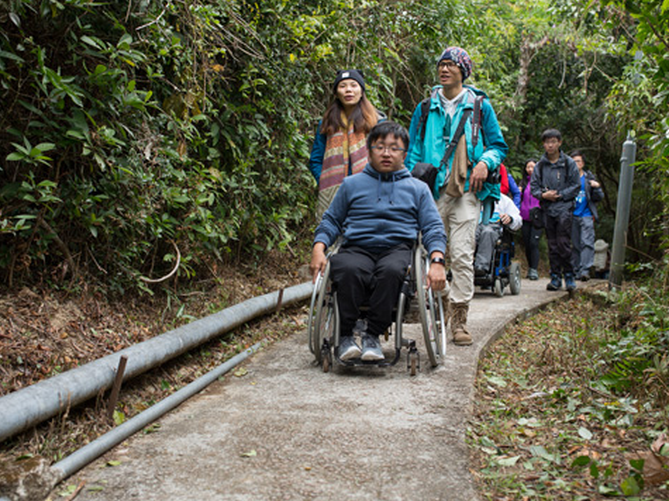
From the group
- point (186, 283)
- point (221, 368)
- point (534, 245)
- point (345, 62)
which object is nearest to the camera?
point (221, 368)

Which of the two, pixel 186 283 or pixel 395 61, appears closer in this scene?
pixel 186 283

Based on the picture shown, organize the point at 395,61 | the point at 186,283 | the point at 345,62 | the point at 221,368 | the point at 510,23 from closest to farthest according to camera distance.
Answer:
the point at 221,368 → the point at 186,283 → the point at 345,62 → the point at 395,61 → the point at 510,23

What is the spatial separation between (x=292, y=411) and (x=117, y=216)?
1.52 m

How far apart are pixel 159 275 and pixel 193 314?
0.36 m

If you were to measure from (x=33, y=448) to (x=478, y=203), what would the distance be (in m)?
3.36

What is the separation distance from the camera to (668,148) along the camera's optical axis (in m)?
3.33

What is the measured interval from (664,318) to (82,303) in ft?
11.0

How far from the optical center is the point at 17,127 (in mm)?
3579

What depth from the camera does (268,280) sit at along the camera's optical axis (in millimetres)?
6313

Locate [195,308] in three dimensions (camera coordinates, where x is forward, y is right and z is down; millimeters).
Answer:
(4941, -969, 406)

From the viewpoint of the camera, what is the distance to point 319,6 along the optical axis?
637cm

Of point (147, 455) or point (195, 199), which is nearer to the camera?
point (147, 455)

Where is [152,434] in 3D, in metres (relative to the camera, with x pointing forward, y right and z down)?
(3.20, -0.82, 0.83)

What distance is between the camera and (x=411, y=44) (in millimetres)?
9127

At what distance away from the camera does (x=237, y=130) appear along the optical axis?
537cm

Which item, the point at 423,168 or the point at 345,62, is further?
the point at 345,62

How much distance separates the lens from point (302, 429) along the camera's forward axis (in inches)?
126

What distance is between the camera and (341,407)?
3.54m

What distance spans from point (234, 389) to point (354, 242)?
1.16 metres

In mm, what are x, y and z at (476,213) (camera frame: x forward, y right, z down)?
(5056, 1021, -268)

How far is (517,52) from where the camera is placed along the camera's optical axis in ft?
52.2

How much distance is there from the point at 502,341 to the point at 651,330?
1.67 metres
